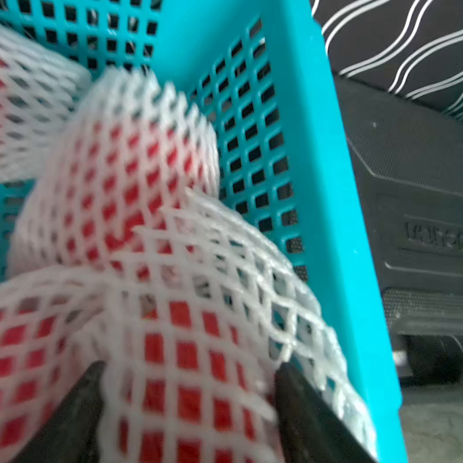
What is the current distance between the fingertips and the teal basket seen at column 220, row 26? 0.153 m, roughly.
